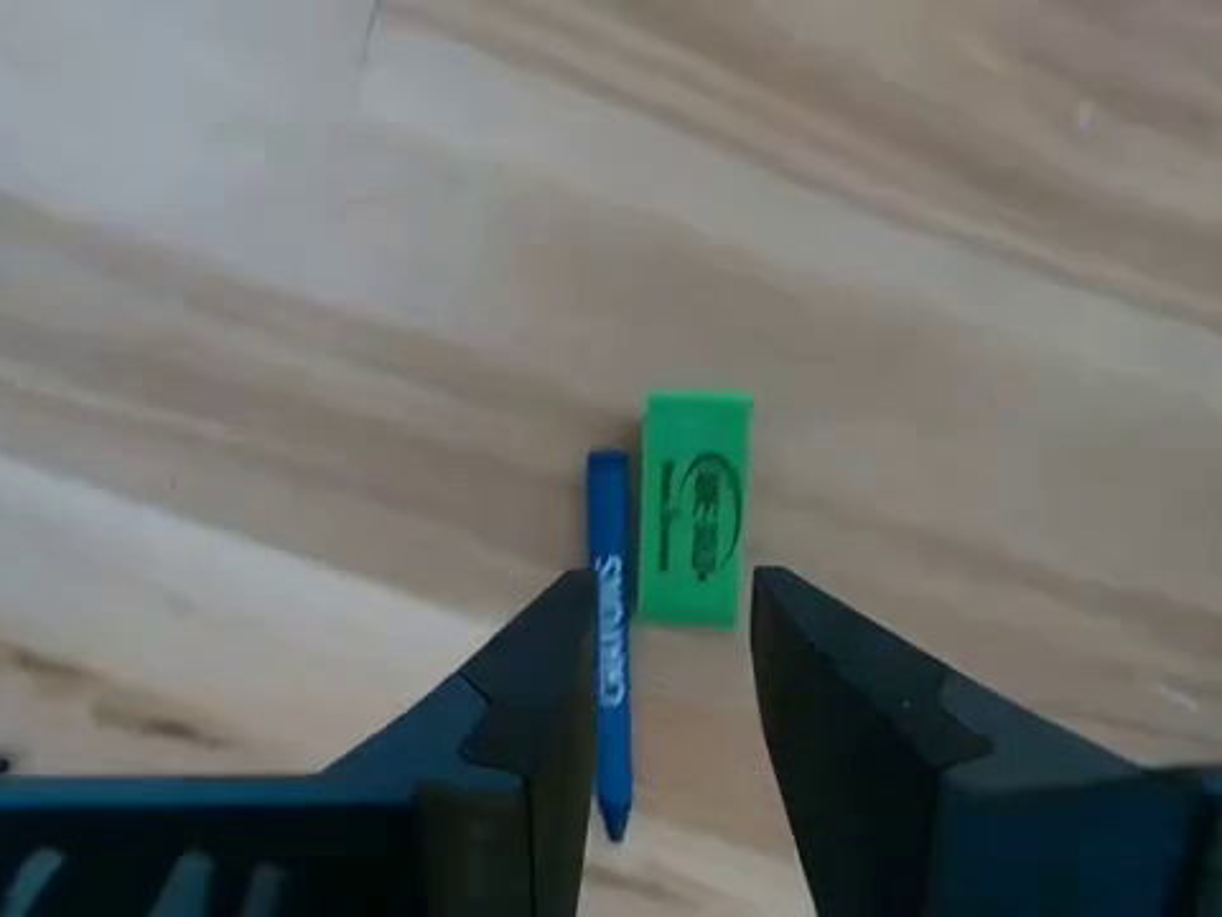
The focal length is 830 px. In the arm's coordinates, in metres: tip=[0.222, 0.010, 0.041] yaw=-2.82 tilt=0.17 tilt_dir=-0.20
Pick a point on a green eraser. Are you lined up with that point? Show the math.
Green eraser: pixel (696, 505)
Spot straight below the gripper: (701, 491)
Offset right in the picture ≈ -0.001 m
Offset up in the picture ≈ -0.003 m
Picture right, in the arm's axes = (cos(yaw), sin(yaw)) = (cos(-2.82), sin(-2.82)) = (-0.949, -0.316)
Picture up, in the arm's axes = (-sin(yaw), cos(yaw)) = (0.316, -0.949)
Move = offset right × picture right + offset up × picture up = -0.001 × (-0.949, -0.316) + (-0.003) × (0.316, -0.949) = (0.000, 0.003) m
Goal = tip + move = (0.222, 0.010) + (0.000, 0.003) = (0.222, 0.013) m
Length of the move = √(0.000² + 0.003²) = 0.003 m
Lined up (within 0.02 m)? 0.003 < 0.02, so yes
